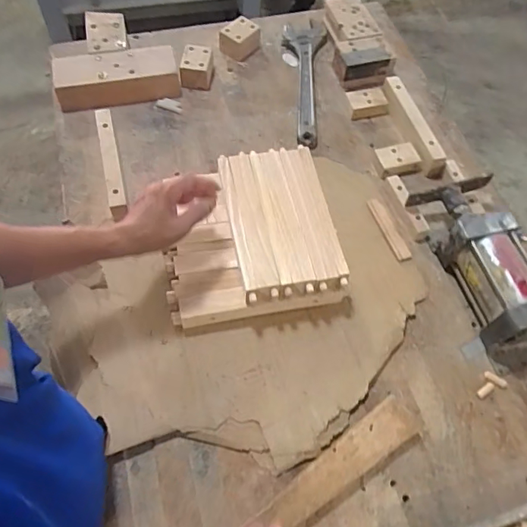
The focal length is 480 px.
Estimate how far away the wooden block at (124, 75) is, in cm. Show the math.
Endpoints: (53, 86), (177, 70)
True span: about 24.3 cm
Span in pixels = sqrt((177 - 53)^2 + (86 - 70)^2) = 125 px
Distance from the camera = focal length * true span / span in pixels = 480 * 24.3 / 125 = 93.3 cm
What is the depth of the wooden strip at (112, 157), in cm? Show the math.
Endpoints: (103, 108), (119, 219)
True span: about 19.4 cm
Span in pixels = sqrt((119 - 103)^2 + (219 - 108)^2) = 112 px
Distance from the camera = focal length * true span / span in pixels = 480 * 19.4 / 112 = 83.1 cm
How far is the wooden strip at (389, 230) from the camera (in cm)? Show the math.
Endpoints: (372, 199), (406, 260)
True span: about 12.2 cm
Span in pixels = sqrt((406 - 372)^2 + (260 - 199)^2) = 70 px
Distance from the camera = focal length * true span / span in pixels = 480 * 12.2 / 70 = 83.7 cm
